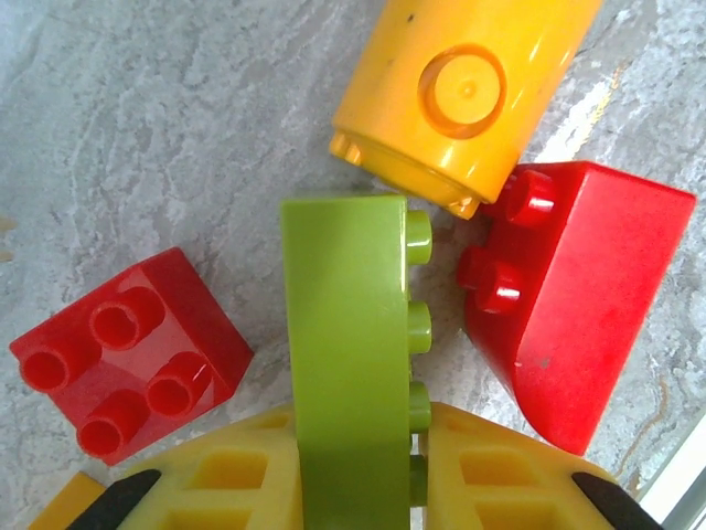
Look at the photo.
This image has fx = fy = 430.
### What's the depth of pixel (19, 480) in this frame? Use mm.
108 millimetres

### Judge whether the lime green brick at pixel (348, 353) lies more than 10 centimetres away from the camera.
no

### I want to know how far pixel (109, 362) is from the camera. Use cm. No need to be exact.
8 centimetres

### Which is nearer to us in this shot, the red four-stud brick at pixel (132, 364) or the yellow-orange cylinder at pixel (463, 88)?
the yellow-orange cylinder

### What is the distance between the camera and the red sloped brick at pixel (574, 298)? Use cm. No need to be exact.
7 centimetres

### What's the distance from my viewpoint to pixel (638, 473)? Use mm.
113 millimetres

